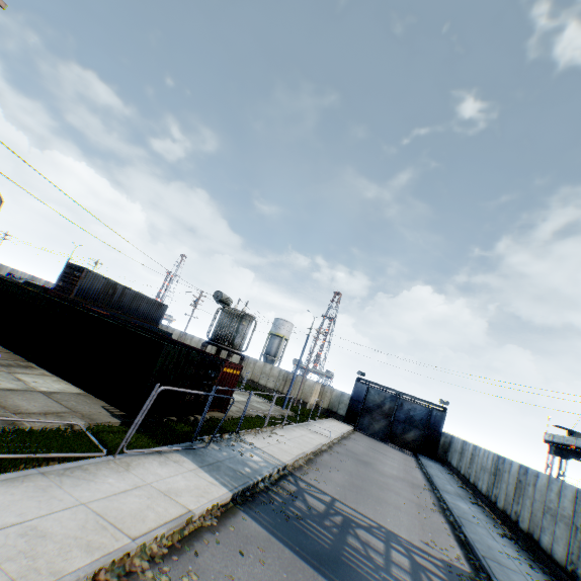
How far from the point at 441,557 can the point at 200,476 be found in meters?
8.49

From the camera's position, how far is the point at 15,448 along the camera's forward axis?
7.08 metres

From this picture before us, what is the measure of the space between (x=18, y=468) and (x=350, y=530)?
9.18 metres

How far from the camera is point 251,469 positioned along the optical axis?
1163cm

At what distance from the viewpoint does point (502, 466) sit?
66.2 feet

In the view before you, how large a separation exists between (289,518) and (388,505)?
705cm

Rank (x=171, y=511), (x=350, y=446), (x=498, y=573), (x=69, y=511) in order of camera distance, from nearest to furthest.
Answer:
1. (x=69, y=511)
2. (x=171, y=511)
3. (x=498, y=573)
4. (x=350, y=446)

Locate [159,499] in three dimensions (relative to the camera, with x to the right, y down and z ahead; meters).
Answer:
(-3.02, 4.83, 7.35)

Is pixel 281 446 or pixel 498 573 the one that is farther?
pixel 281 446

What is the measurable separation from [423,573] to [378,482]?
9.02 m

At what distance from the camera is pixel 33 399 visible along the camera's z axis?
10477mm

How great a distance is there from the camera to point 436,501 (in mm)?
18339

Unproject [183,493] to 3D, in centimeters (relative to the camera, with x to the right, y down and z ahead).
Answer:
(-269, 513, 804)

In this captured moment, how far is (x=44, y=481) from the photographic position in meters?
6.41

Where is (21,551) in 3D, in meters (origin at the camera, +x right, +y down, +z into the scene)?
(-3.91, 3.81, 4.61)

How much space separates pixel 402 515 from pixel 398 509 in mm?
647

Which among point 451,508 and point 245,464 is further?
point 451,508

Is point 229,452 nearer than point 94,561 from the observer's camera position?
No

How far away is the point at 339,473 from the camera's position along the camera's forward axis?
16535 mm

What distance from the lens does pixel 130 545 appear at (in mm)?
5553

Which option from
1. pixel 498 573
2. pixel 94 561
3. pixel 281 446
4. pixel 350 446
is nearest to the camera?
pixel 94 561

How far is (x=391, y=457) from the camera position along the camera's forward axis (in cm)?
2877

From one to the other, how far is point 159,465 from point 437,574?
8664 millimetres
